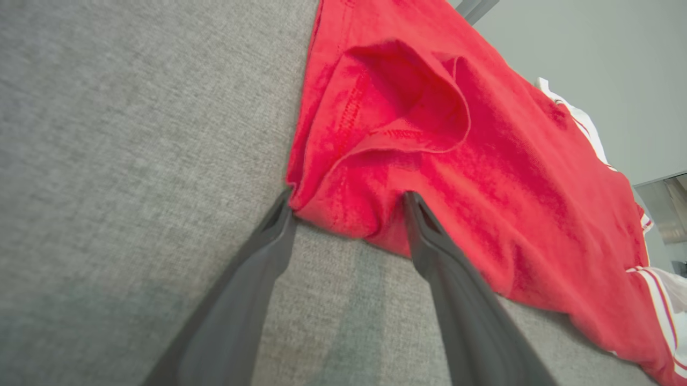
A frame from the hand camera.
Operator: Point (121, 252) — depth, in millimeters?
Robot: Around 67 millimeters
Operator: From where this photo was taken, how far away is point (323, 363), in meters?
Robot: Around 0.083 meters
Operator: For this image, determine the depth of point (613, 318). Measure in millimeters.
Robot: Around 157 millimeters
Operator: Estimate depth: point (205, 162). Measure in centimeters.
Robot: Around 8.3 centimeters
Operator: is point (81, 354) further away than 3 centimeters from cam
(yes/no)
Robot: Yes
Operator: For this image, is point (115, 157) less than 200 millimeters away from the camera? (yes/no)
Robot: Yes
